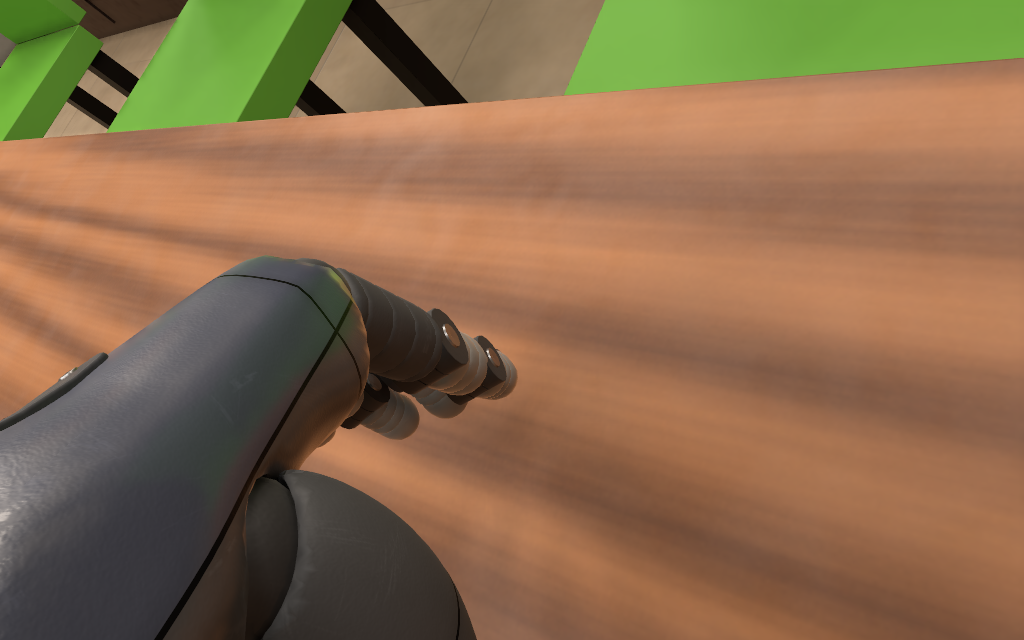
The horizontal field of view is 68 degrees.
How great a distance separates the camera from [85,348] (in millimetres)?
460

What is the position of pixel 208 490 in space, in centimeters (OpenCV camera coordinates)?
(-3.4, 1.9, 8.5)

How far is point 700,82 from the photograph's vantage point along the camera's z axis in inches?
25.77

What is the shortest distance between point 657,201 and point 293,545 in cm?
19.9

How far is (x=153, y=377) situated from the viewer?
0.10 metres

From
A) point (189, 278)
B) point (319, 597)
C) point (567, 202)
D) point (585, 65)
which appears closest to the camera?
point (319, 597)

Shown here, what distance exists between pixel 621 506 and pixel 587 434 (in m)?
0.03

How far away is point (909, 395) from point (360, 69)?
2.08 m

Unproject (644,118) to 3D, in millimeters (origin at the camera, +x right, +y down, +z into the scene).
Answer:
(50, -76, 285)

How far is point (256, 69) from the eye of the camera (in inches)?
47.02

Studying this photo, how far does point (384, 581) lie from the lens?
97 millimetres

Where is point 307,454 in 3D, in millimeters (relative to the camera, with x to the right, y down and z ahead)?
(-31, 21, 116)

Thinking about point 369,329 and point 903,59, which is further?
point 903,59

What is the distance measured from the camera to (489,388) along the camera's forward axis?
0.20m

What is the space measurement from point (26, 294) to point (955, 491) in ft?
1.96

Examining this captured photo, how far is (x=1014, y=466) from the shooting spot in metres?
0.17

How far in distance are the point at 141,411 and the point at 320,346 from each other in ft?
0.11

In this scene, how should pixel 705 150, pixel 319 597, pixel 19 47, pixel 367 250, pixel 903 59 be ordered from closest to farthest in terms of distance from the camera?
pixel 319 597 < pixel 705 150 < pixel 367 250 < pixel 903 59 < pixel 19 47

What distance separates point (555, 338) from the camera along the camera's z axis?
261 millimetres

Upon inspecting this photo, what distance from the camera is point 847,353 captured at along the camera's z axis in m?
0.20

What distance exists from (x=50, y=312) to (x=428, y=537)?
1.295ft

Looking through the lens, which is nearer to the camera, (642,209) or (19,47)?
(642,209)

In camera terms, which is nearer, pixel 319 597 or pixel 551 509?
pixel 319 597
